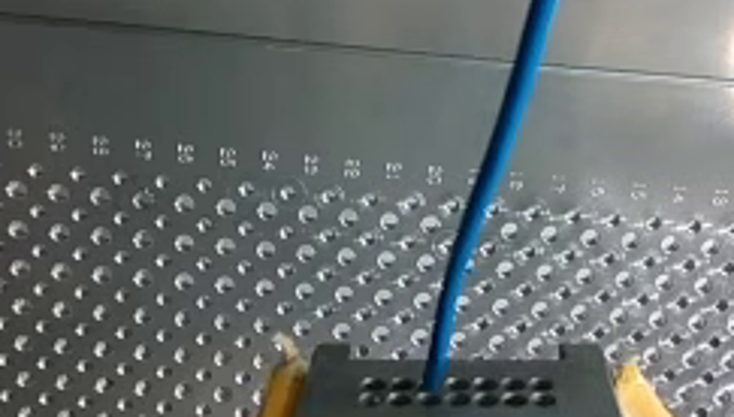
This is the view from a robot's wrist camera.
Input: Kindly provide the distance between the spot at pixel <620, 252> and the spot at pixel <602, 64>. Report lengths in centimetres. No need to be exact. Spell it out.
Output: Nine centimetres.
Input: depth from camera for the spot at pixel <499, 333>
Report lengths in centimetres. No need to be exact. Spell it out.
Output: Forty-six centimetres.
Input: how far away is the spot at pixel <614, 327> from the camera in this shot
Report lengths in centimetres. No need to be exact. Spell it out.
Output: Forty-five centimetres.
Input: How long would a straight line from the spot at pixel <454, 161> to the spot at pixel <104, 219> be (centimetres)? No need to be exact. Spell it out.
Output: Seventeen centimetres.
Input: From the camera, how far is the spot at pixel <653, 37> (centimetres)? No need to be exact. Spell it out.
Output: Forty-two centimetres.
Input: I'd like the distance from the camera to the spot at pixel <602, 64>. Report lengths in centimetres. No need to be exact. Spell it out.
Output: Forty-two centimetres.
